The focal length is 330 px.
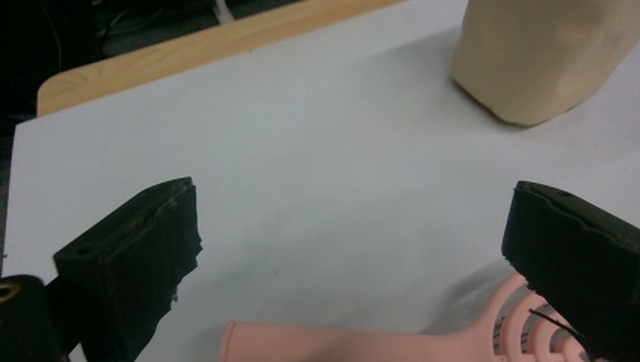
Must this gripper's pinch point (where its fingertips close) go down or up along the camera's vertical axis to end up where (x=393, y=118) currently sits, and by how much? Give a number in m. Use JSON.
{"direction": "up", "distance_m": 0.054}

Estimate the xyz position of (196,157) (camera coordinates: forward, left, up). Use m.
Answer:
(0.232, 0.087, 0.017)

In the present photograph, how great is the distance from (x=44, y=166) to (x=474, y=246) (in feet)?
0.963

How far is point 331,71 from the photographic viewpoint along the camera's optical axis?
0.917 ft

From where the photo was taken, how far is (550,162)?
0.697ft

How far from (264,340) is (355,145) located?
0.142 meters

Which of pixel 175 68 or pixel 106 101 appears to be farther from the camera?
pixel 175 68

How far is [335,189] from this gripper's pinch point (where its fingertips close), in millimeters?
96

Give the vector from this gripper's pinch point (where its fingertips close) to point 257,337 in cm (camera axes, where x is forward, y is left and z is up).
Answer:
(1.7, 3.5, -5.5)

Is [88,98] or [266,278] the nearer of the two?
[266,278]

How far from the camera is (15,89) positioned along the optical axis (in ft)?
3.537

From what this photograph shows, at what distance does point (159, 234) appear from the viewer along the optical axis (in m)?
0.072

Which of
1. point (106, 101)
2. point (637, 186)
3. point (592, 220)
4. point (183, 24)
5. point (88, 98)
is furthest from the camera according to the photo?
point (183, 24)

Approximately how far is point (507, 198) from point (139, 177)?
240mm

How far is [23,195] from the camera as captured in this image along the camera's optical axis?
220 mm

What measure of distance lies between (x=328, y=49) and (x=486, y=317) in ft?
0.820

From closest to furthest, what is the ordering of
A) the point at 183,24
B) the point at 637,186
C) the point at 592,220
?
the point at 592,220
the point at 637,186
the point at 183,24

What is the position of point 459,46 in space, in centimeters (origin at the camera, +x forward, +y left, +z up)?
(23.3, -10.0, 9.7)

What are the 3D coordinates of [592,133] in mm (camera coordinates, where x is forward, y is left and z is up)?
(225, -189, 33)

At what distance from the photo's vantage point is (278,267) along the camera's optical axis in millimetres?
182

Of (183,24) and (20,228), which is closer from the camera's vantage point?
(20,228)

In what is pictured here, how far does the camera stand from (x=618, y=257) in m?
0.062

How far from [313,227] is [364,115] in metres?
0.100

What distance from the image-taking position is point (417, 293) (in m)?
0.170

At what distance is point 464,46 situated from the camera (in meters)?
0.228

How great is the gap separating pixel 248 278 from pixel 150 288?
11.5 centimetres

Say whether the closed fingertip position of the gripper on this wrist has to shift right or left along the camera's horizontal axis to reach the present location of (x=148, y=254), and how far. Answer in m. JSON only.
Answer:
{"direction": "left", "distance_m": 0.045}
